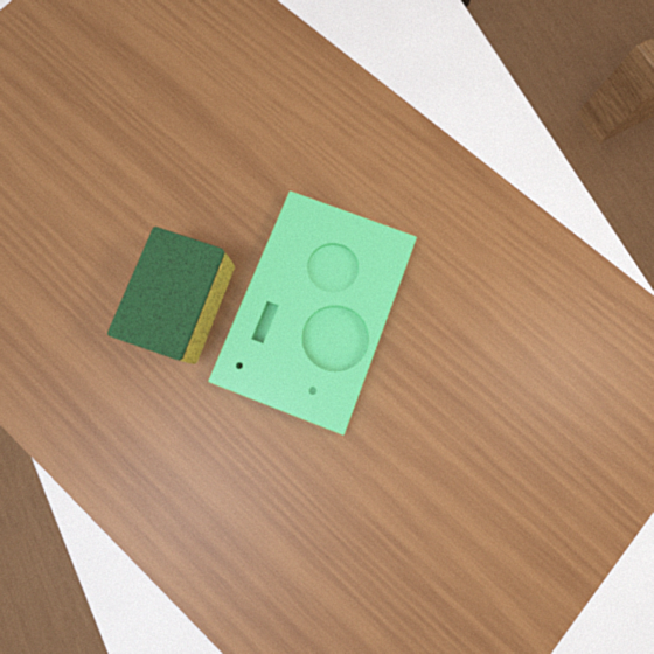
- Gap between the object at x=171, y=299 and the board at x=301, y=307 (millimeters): 17mm
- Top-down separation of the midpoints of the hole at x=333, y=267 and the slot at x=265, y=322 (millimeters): 69mm
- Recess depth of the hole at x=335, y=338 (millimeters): 9mm
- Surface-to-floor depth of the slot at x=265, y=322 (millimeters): 12mm
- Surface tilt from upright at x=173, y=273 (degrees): 90°
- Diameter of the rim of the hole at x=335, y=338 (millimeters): 52mm
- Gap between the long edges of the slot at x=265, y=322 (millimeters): 10mm
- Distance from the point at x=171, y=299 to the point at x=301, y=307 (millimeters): 96mm
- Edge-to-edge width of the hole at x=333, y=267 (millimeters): 41mm
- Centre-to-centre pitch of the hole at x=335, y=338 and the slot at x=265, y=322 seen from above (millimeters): 56mm
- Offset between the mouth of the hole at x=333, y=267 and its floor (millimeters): 6mm
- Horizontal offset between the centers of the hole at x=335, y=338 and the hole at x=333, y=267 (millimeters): 56mm
